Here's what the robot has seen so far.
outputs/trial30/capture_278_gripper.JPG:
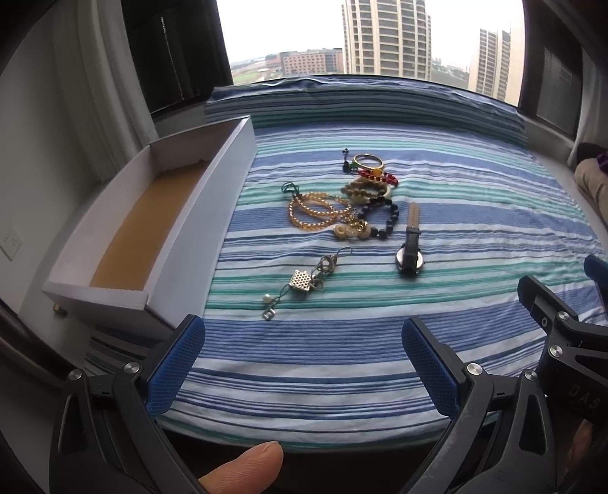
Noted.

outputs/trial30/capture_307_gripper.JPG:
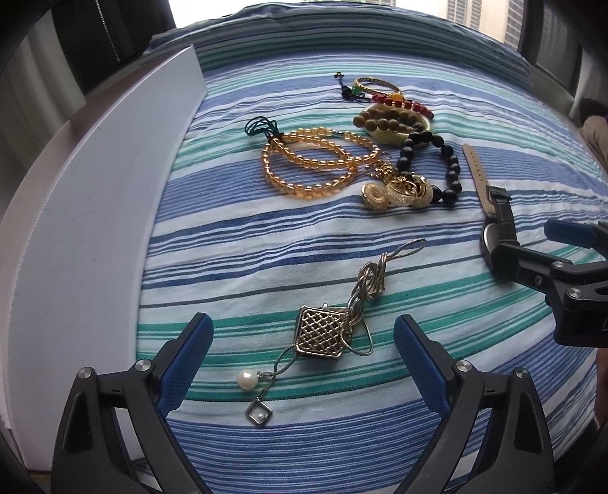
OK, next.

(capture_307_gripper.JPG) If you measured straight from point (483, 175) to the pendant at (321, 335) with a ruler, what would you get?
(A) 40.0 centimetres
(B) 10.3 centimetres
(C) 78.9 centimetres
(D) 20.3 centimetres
(D)
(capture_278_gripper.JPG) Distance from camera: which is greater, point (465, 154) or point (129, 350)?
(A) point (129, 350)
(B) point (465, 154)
(B)
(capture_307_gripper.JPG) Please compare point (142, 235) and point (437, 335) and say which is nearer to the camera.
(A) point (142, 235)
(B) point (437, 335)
(B)
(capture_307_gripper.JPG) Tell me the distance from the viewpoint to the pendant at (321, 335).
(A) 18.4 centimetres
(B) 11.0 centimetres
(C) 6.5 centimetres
(B)
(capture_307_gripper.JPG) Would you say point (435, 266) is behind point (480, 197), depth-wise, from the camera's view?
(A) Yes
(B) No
(B)
